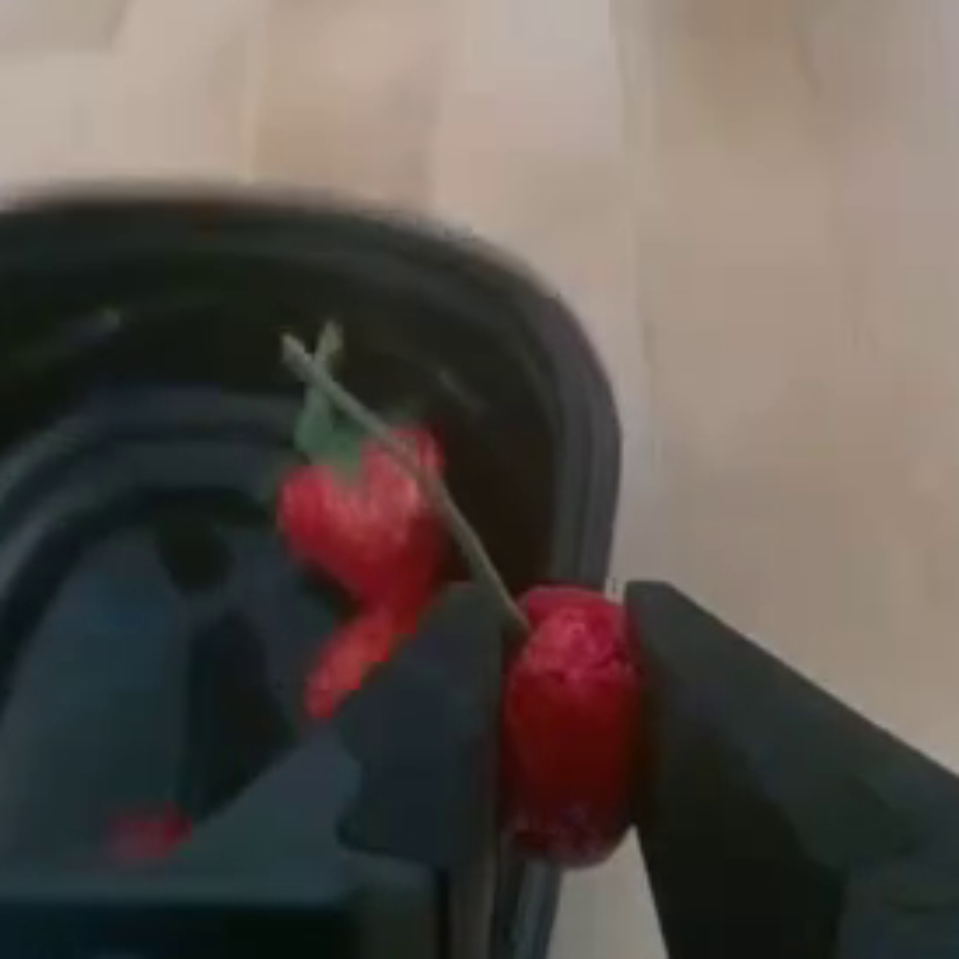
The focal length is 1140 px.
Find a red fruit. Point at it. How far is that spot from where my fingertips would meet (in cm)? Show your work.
Where the fingertips would meet: pixel (556, 676), depth ≈ 10.9 cm
Red fruit: pixel (572, 673), depth ≈ 9.1 cm
Forward = object depth - fingertip depth = 9.1 - 10.9 = -1.8 cm
Right of the fingertips ≈ 0.0 cm
Down from the fingertips ≈ -0.3 cm
Distance = sqrt(forward^2 + right^2 + down^2) = sqrt((-1.8)^2 + 0.0^2 + (-0.3)^2) = 1.8 cm
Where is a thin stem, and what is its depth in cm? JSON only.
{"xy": [299, 358], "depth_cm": 21.4}
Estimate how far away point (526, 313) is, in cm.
19.3
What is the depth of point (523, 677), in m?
0.092
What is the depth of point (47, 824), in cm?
20.2
